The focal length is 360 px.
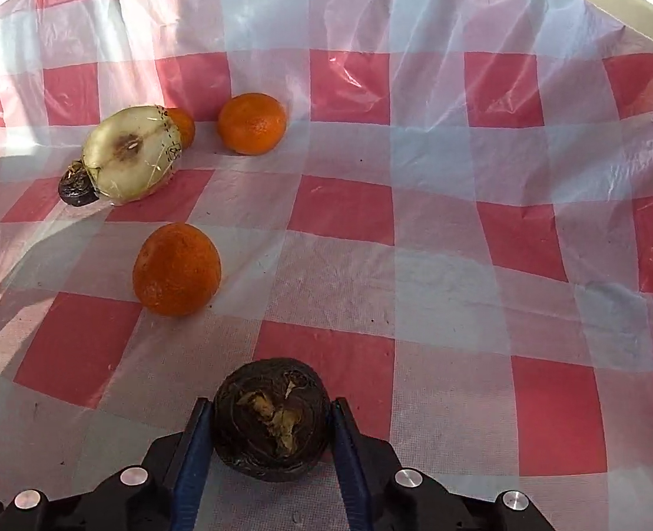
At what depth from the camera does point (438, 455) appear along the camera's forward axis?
118 mm

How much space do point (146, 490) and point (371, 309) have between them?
12.0cm

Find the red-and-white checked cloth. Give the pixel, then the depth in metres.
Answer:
(446, 282), 0.177 metres

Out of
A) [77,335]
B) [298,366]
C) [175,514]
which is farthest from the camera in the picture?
[77,335]

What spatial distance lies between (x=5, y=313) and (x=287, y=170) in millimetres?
194

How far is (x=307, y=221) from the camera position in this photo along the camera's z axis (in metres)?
0.198

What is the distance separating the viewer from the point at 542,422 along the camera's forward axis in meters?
0.129

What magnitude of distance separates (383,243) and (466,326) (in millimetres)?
61

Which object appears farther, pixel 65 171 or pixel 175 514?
pixel 65 171

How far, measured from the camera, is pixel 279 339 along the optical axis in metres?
0.147

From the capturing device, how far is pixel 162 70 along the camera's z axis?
0.223m

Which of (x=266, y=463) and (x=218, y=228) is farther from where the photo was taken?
(x=218, y=228)

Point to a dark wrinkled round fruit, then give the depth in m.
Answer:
(269, 421), 0.093 m

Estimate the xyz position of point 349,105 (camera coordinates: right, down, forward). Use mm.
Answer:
(19, -115, 244)

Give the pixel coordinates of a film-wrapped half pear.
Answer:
(131,162)

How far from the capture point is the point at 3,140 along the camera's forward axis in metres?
0.228

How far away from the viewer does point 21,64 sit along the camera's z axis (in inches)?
7.40

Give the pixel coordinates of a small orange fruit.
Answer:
(183, 125)

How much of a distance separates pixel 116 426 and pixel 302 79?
0.778ft

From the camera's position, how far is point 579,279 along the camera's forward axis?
0.618 feet

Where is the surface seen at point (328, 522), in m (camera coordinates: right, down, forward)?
(0.004, 0.084, 0.099)
